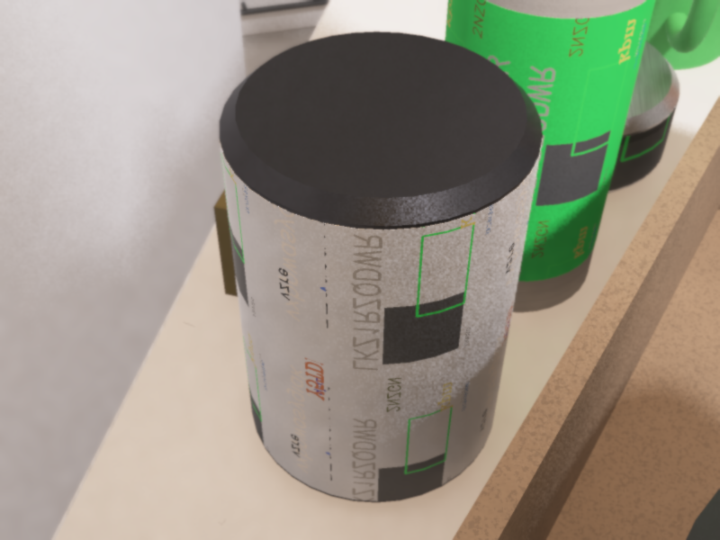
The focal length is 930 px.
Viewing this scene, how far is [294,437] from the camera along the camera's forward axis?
0.819 ft

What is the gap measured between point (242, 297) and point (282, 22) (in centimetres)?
151.9

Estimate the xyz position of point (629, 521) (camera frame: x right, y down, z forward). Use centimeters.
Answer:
(7.4, 6.9, 25.6)

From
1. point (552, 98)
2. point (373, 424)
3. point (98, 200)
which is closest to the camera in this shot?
point (373, 424)

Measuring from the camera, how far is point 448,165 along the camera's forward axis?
196 mm

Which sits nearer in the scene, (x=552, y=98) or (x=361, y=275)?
(x=361, y=275)

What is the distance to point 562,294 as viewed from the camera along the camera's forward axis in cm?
31.7

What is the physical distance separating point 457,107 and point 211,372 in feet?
0.428

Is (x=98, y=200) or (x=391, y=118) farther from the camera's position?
(x=98, y=200)

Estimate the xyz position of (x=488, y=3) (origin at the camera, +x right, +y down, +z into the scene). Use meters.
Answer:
(0.034, -0.071, 0.247)

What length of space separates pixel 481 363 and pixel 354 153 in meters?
0.068

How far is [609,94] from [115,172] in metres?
0.540

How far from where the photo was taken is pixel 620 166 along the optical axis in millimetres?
349

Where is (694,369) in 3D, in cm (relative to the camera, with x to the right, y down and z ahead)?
(10.6, 3.2, 29.6)

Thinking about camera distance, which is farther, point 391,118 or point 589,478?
point 589,478

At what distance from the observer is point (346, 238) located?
191 mm

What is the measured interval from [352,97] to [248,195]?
0.035 meters

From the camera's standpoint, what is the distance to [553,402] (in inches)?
7.68

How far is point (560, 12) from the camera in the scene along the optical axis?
239 millimetres

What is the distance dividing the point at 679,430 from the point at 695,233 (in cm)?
6.6

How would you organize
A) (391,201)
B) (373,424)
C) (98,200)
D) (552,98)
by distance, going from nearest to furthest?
(391,201)
(373,424)
(552,98)
(98,200)

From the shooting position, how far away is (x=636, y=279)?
0.222 m

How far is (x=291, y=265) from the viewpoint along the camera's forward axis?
0.203 m
